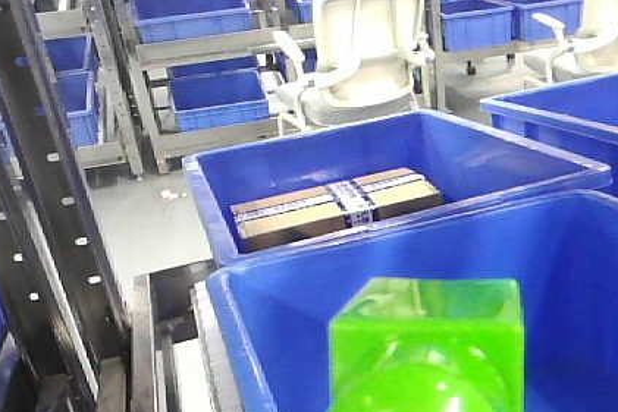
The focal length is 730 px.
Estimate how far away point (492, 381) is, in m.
0.10
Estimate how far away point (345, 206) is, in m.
0.93
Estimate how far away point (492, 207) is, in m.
0.61
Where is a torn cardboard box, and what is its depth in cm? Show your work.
Position in the image: (281, 219)
Edges: (238, 230), (429, 182)
Apparent span = sqrt((429 - 238)**2 + (230 - 182)**2) = 197 px
Actual span ~ 25.6 cm
Distance from the camera = focal length * actual span / apparent span = 730 * 25.6 / 197 = 94.9 cm
